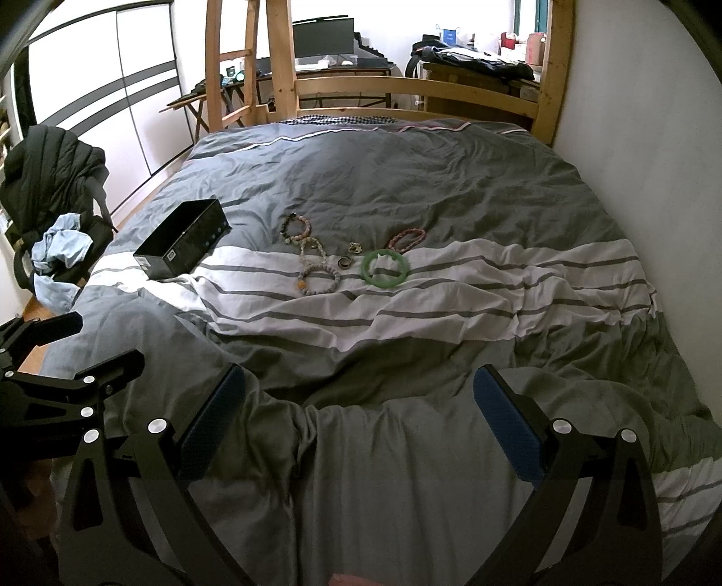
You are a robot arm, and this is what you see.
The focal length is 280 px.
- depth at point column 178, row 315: 345 millimetres
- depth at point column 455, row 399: 257 millimetres
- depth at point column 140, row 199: 1777 millimetres
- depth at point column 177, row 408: 190 millimetres
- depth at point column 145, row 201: 1780 millimetres
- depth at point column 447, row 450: 198 millimetres
